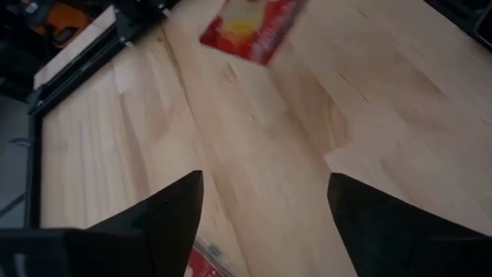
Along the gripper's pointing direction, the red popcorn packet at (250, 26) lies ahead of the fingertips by 6.2 inches.
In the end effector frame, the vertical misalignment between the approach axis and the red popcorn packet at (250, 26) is 3.0 inches up.
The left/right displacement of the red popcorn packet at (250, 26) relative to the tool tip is 0.3 inches left.
